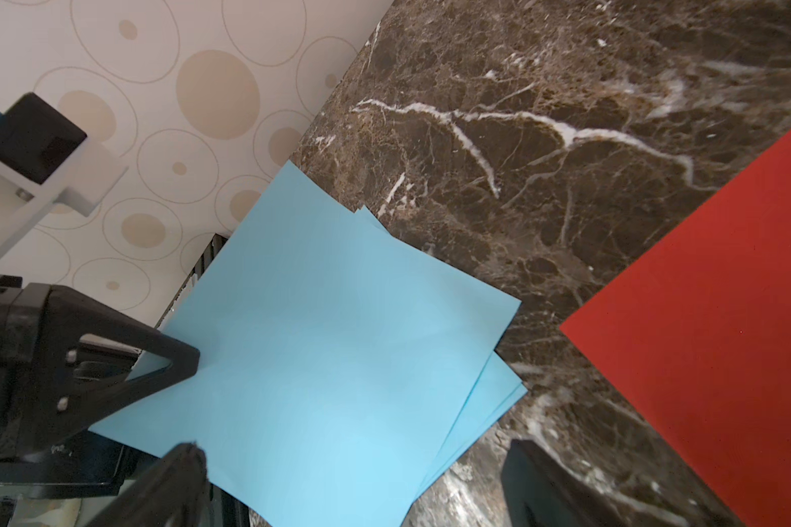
How far is the top blue sheet located at x=344, y=335 from where the fingertips are? No need to be exact. Don't use digits.
=> Six inches.
How far must the arm move sideways so the gripper is aligned with the red sheet located at x=712, y=331? No need to be exact. Don't use digits.
=> Right five inches.
distance from camera to the red sheet located at x=712, y=331? No need to be exact. Don't use digits.
=> Five inches.
